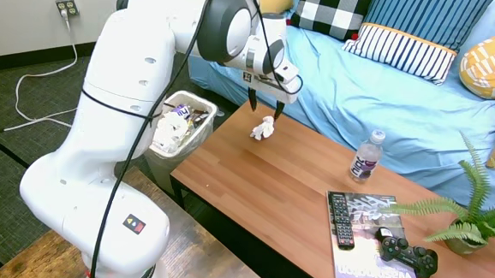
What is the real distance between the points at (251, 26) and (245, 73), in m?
0.426
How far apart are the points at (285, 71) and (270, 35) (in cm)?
13.7
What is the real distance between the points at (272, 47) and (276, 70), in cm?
12.2
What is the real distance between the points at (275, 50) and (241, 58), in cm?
8.6
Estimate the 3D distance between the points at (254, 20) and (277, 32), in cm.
25.3
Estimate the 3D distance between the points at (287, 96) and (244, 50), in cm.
21.8
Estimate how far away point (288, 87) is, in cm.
94.9
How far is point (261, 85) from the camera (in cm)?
102.9
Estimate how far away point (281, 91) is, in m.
0.986
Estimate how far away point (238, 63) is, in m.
0.866
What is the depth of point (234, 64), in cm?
87.6
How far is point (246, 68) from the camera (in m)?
0.868
